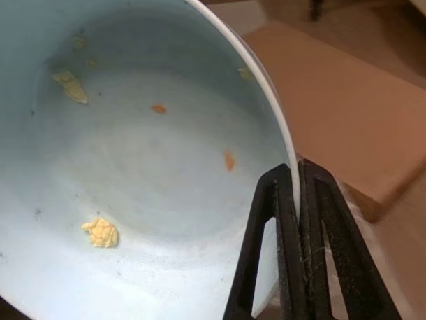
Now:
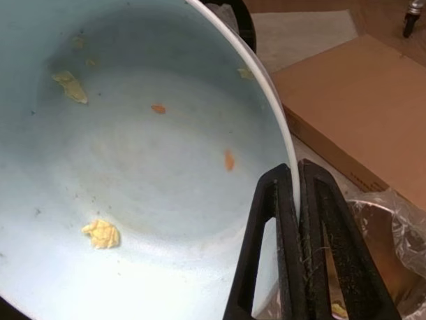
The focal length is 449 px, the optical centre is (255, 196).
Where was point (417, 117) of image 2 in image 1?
[327, 92]
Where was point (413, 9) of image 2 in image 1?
out of view
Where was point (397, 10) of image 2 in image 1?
out of view
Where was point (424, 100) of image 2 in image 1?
[332, 76]
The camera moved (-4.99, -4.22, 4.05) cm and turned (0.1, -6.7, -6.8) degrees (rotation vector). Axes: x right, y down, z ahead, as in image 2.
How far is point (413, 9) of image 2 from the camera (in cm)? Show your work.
Match in image 1: out of view, so can't triangulate
Estimated depth ≈ 145.4 cm
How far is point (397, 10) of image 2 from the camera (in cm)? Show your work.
Match in image 1: out of view, so can't triangulate
Estimated depth ≈ 165.9 cm
